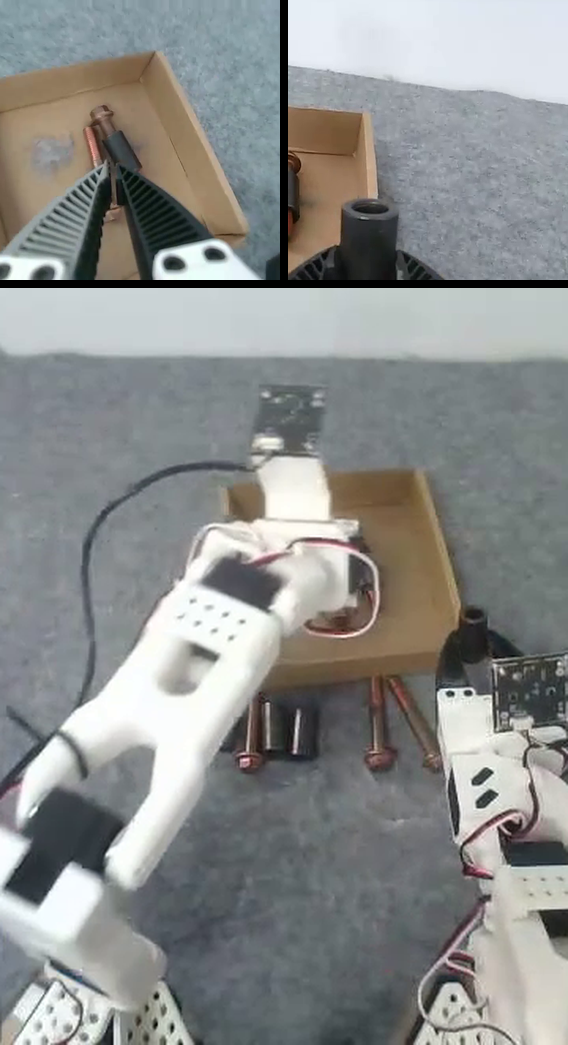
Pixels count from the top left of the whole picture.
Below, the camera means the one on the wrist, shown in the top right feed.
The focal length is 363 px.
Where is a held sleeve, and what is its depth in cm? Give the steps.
Position in the image: (367, 256)
Edges: (340, 257), (396, 258)
Span in pixels = √((396 - 340)² + (258 - 257)²) = 56 px
Physical span ≈ 1.8 cm
Distance from the camera = focal length · physical span / span in pixels = 363 · 1.8 / 56 = 11.7 cm
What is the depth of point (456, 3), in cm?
43.9
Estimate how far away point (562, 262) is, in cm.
27.7
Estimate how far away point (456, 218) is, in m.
0.30
